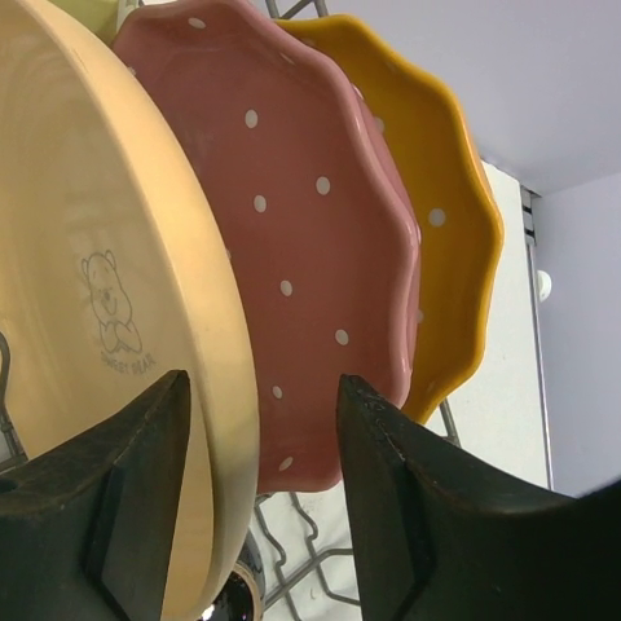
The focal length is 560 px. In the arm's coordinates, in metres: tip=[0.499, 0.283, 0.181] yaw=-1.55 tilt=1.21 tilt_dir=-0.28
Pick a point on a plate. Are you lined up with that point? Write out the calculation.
Plate: pixel (96, 271)
Spot straight below the gripper: (53, 405)
Offset right in the picture ≈ -0.024 m (as if seen from straight overhead; perspective puts the point's pixel right of the landing spot)
Offset up in the picture ≈ 0.040 m
Picture right, in the arm's axes = (cos(yaw), sin(yaw)) = (cos(-1.55), sin(-1.55)) = (0.021, -1.000)
Picture up, in the arm's axes = (-sin(yaw), cos(yaw)) = (1.000, 0.021)
Move = offset right × picture right + offset up × picture up = -0.024 × (0.021, -1.000) + 0.040 × (1.000, 0.021) = (0.039, 0.025) m
New position = tip + move = (0.499, 0.283) + (0.039, 0.025) = (0.538, 0.308) m
Distance to move = √(0.039² + 0.025²) = 0.046 m
Lined up (within 0.02 m)? 0.046 ≥ 0.02, so no
